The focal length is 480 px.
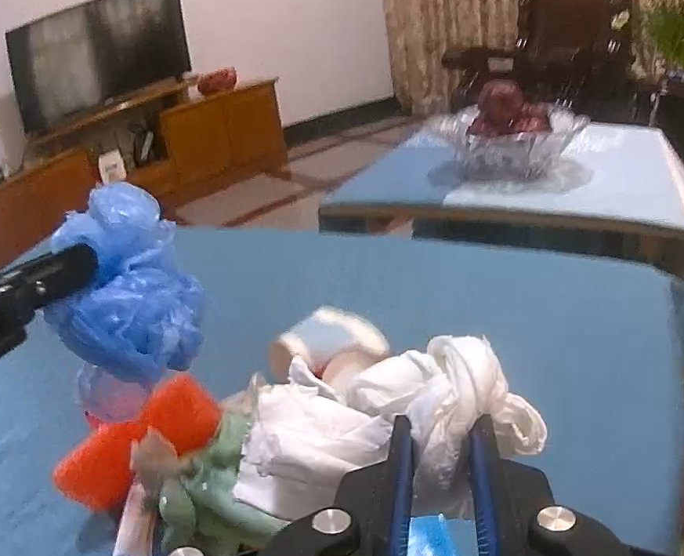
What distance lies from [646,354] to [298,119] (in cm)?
356.7

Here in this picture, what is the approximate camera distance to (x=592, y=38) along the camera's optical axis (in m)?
2.15

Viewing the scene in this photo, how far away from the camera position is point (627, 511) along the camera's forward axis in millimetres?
221

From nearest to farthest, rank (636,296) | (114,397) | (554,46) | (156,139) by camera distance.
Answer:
(114,397) < (636,296) < (554,46) < (156,139)

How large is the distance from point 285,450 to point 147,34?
3.14 metres

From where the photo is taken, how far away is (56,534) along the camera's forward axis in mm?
292

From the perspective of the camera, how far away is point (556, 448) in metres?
0.28

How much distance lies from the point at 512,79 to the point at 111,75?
93.36 inches

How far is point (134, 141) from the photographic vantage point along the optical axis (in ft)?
9.31

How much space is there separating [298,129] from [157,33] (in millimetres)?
1386

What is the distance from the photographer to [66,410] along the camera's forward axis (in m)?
0.43

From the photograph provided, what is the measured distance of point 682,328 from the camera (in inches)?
15.71

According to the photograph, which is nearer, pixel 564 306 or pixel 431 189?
pixel 564 306

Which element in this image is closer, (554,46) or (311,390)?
(311,390)

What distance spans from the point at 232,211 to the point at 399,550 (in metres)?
2.57

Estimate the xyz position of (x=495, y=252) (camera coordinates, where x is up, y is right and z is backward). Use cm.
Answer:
(2.9, 17.1, -52.1)

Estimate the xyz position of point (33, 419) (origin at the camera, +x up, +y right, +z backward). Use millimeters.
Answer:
(-139, -340, -424)

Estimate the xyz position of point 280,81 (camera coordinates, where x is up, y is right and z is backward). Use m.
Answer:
(1.457, -0.512, -3.405)

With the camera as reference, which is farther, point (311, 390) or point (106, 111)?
point (106, 111)

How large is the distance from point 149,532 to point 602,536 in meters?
0.28

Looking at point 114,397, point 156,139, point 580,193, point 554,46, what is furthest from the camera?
point 156,139

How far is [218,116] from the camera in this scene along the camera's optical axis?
2.86 metres

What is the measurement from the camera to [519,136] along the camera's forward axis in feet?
2.11
